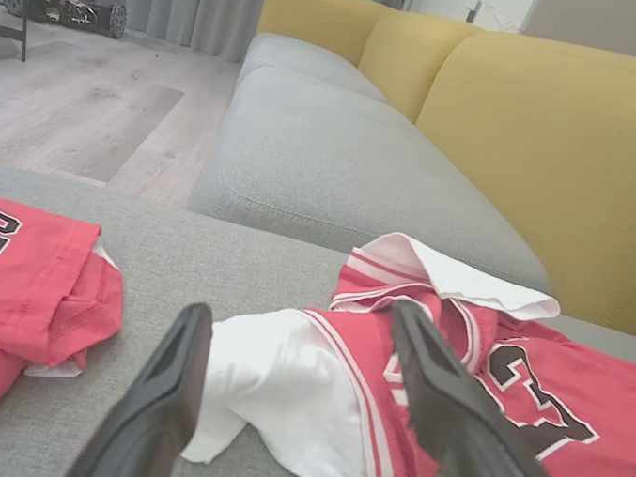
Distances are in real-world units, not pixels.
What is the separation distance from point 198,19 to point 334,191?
324.3cm

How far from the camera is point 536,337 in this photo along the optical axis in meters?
0.344

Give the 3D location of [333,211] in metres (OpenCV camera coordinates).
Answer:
(0.022, -0.035, 0.632)

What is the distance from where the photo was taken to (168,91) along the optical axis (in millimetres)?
2206

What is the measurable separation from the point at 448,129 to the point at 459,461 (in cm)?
139.2

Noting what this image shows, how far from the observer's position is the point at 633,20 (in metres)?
1.254

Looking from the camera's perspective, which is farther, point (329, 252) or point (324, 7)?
point (324, 7)

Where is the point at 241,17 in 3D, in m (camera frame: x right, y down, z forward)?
(-0.551, -1.595, 3.422)

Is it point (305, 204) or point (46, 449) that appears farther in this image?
point (305, 204)

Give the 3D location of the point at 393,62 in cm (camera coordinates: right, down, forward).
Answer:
(32.3, -75.7, 206.1)

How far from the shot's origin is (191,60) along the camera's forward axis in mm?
3029

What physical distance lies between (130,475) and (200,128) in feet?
6.350

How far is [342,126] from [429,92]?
0.743 metres

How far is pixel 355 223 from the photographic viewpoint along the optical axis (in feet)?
2.075

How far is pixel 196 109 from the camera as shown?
6.905ft

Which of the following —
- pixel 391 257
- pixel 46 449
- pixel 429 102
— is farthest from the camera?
pixel 429 102

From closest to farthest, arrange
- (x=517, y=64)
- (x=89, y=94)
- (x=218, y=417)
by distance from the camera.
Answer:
(x=218, y=417) < (x=517, y=64) < (x=89, y=94)

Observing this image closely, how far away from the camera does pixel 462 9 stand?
2349 millimetres

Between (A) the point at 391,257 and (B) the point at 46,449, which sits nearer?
(B) the point at 46,449

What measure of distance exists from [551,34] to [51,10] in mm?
2681

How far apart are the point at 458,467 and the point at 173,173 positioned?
1.440 m

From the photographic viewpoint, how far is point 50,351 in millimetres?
202

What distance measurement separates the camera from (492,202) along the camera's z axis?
1027 mm
